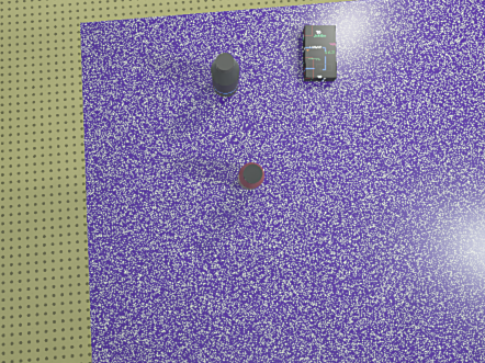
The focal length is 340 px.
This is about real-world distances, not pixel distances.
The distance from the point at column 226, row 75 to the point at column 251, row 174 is 171 millimeters.
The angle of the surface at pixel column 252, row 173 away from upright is 90 degrees.
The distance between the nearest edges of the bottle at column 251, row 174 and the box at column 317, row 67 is 193 millimeters.
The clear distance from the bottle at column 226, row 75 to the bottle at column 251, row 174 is 139 millimeters.
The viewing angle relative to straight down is 4 degrees.
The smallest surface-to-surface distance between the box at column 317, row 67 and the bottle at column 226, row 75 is 124 millimeters.
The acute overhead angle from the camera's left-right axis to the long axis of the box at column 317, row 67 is 89 degrees.
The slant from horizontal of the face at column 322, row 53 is 0 degrees.
